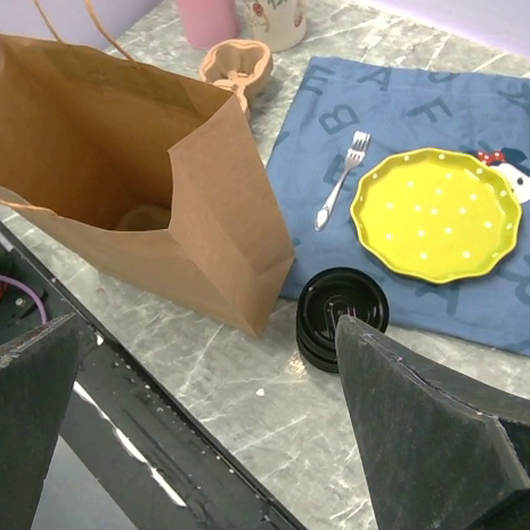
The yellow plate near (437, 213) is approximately 8 inches in width.
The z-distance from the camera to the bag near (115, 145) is 20 inches.
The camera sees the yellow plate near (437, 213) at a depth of 22 inches.
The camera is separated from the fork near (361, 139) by 25 inches.
